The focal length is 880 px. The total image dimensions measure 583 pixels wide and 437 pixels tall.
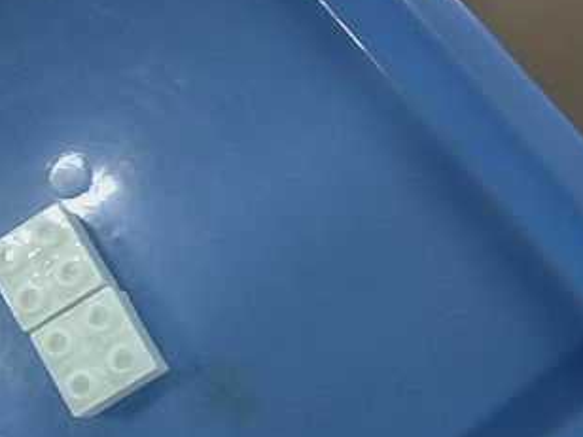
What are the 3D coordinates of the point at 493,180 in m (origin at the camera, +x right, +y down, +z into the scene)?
(0.066, -0.012, 0.294)

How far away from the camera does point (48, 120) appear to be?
32.0cm

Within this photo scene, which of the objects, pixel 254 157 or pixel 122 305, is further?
pixel 254 157

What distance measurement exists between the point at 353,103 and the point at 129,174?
82mm

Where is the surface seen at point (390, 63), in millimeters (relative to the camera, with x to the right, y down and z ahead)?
(33, -52, 305)

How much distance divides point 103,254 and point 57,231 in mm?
23

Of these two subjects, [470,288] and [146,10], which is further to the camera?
[146,10]

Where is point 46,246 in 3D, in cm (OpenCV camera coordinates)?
(-8.1, 0.9, 28.9)

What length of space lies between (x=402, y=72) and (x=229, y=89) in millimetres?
60

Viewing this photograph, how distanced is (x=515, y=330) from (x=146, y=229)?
129 mm

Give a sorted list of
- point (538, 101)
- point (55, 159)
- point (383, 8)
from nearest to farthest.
point (538, 101), point (383, 8), point (55, 159)

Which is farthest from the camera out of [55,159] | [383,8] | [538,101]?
[55,159]

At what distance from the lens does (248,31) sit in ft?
1.047

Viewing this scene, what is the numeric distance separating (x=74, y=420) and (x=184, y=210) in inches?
3.24

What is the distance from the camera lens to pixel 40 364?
301 millimetres

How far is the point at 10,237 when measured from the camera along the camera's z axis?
29.1cm

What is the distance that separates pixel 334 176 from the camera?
1.001 feet

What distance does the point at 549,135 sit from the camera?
0.272m

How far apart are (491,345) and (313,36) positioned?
0.123 meters

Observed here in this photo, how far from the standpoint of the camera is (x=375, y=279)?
296mm

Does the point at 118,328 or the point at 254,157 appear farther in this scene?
the point at 254,157

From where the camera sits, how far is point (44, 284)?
11.29 inches

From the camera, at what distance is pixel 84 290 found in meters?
0.285
